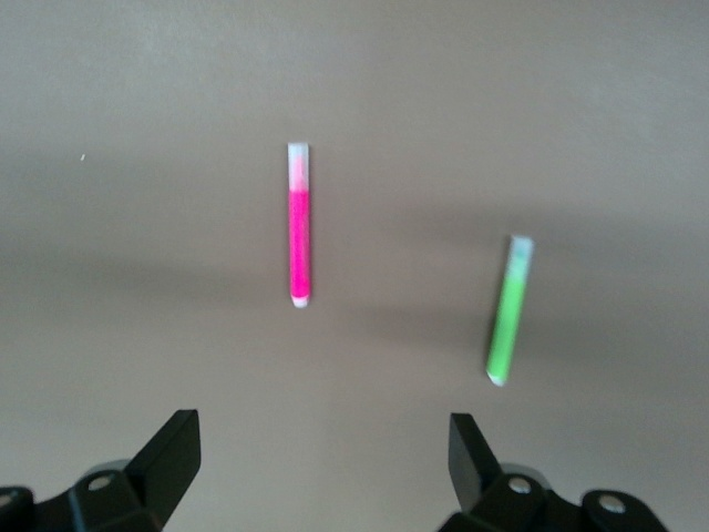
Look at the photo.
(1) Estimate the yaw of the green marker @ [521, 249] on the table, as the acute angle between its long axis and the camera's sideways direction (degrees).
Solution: 86 deg
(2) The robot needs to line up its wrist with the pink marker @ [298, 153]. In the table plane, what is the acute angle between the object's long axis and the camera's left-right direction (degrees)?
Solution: 88 deg
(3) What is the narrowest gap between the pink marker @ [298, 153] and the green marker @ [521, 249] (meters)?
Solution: 0.162 meters
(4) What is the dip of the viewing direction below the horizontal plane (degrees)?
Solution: 72 deg
